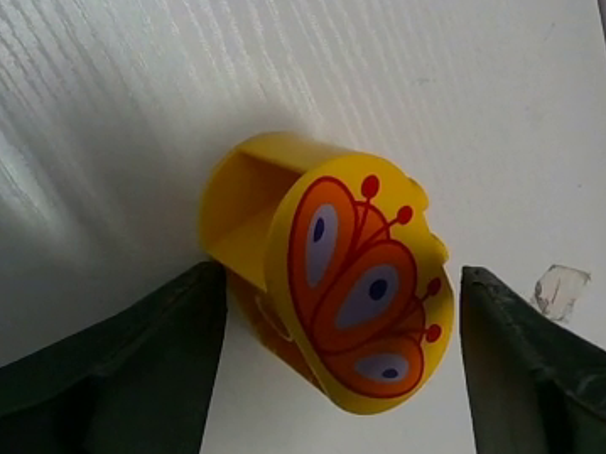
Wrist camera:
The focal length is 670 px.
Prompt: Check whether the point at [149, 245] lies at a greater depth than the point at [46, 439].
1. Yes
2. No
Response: 1

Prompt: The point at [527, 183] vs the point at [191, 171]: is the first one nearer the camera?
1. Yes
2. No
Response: 2

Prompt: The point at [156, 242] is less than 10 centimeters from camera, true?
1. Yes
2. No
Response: 2

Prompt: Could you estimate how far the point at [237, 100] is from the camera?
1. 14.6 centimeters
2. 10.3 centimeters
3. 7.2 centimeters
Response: 1

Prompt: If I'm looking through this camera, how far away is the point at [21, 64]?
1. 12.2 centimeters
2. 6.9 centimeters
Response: 1

